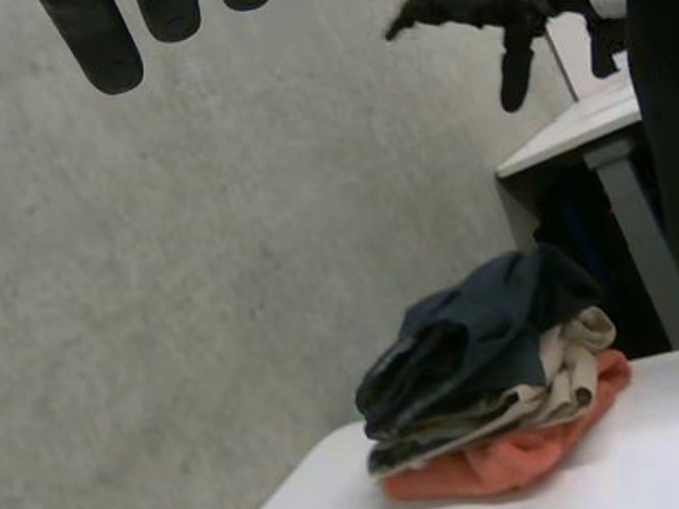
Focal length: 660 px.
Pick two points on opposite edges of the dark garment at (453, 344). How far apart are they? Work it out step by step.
Actual size ≈ 24.0 cm
Edge pixels: (365, 375), (599, 294)
Size in pixels = √((599 - 365)² + (375 - 294)²) = 248 px
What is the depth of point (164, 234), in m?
0.840
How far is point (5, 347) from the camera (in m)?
0.644
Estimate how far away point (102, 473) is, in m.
0.680
